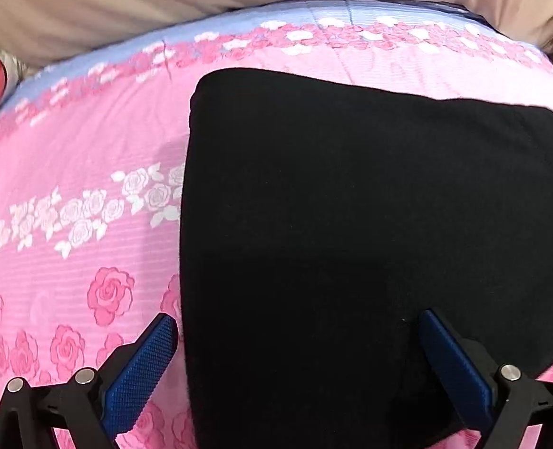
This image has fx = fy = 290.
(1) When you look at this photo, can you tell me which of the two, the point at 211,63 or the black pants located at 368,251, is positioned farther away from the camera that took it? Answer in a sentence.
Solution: Comparing how far the point at 211,63 and the black pants located at 368,251 are from the camera, the farther is the point at 211,63.
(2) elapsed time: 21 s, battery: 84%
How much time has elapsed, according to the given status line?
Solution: The elapsed time is 21 s.
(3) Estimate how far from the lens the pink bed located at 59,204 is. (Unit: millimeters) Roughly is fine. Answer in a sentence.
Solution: In this image, the depth of the pink bed located at 59,204 is roughly 203mm.
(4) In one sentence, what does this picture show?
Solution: A piece of black fabric lies on a pink floral sheet, with two blue-padded gripper fingers at the bottom of the view.
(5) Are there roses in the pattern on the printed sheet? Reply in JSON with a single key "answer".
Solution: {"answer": "yes"}
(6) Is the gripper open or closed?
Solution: Open, fingers apart
